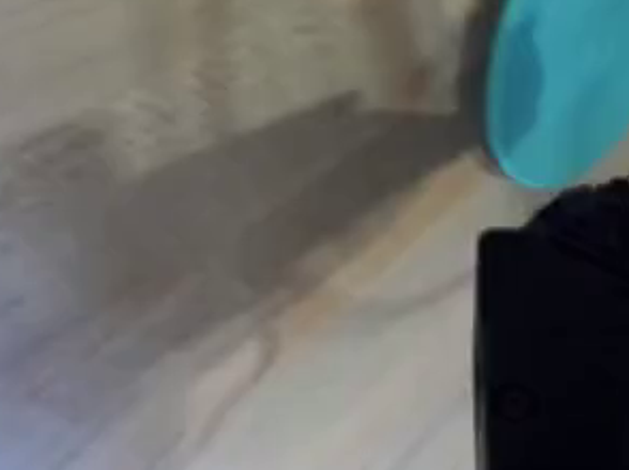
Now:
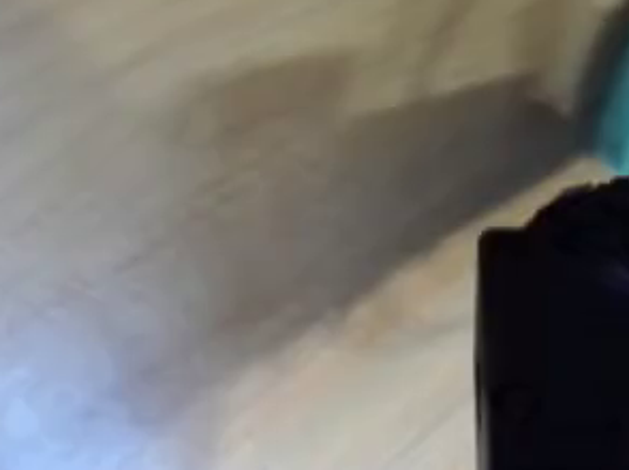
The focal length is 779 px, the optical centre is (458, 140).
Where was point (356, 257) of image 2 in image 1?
[251, 223]
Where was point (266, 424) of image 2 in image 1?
[200, 418]
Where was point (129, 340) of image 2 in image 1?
[12, 294]
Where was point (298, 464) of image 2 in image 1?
out of view
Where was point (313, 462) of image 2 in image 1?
out of view
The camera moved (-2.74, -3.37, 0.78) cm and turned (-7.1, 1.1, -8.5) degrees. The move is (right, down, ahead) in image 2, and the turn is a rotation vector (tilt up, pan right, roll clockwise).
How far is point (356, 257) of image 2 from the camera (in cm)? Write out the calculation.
In image 1: (251, 223)
Lens distortion: small
With the camera's turn undone = (251, 223) rotated by (7.1, -1.1, 8.5) degrees = (233, 94)
Shift in y = 94 - 257 = -163 px
Pixels from centre = 94 - 140 = -46 px
Depth = (focal length * move down - pixels from centre * move ahead) / shift = (779 * (-3.37) - (-46) * 0.78) / (-163) = (-2625.23 - (-35.88)) / (-163) = -2589.35 / (-163) = 15.9 cm
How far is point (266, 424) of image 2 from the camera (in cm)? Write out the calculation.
In image 1: (200, 418)
Lens distortion: small
With the camera's turn undone = (200, 418) rotated by (7.1, -1.1, 8.5) degrees = (162, 275)
Shift in y = 275 - 424 = -149 px
Pixels from centre = 275 - 140 = 135 px
Depth = (focal length * move down - pixels from centre * move ahead) / shift = (779 * (-3.37) - 135 * 0.78) / (-149) = (-2625.23 - 105.3) / (-149) = -2730.53 / (-149) = 18.3 cm
